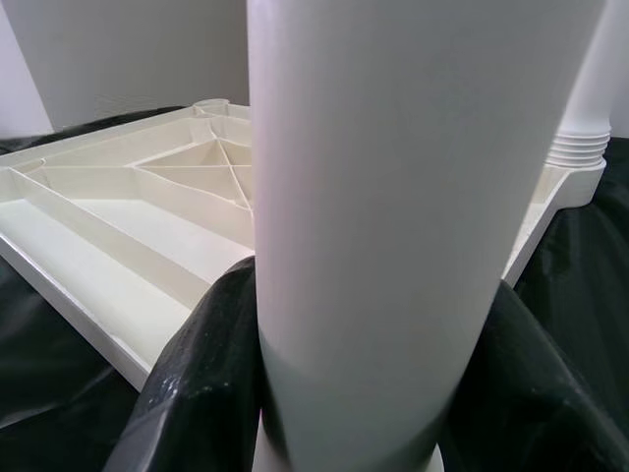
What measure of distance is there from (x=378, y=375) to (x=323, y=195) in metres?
0.026

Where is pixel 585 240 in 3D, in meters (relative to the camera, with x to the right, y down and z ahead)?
(0.218, 0.007, 0.317)

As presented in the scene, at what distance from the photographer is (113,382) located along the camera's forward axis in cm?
21.8

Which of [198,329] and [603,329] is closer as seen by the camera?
[198,329]

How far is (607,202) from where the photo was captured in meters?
0.363

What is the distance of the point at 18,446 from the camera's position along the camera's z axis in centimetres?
19.1

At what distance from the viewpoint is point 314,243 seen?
0.173ft

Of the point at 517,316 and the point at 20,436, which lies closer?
the point at 517,316

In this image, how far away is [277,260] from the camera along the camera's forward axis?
0.056 m

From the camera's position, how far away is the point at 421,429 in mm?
61

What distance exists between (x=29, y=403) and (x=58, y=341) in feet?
0.136

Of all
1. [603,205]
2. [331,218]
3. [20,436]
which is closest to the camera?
[331,218]

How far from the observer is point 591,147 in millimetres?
333

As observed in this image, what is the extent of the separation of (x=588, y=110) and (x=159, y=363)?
0.382 metres

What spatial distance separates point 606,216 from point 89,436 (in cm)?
40.9

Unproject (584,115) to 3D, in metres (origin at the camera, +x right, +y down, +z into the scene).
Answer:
(0.223, -0.096, 0.326)

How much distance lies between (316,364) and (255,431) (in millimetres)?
17

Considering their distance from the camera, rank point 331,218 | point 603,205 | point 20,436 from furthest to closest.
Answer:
1. point 603,205
2. point 20,436
3. point 331,218

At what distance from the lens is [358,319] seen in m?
0.053

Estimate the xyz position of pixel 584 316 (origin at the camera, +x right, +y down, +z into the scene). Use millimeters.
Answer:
(166, 52, 243)

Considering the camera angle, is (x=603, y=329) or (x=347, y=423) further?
(x=603, y=329)

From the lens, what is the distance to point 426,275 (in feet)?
0.170
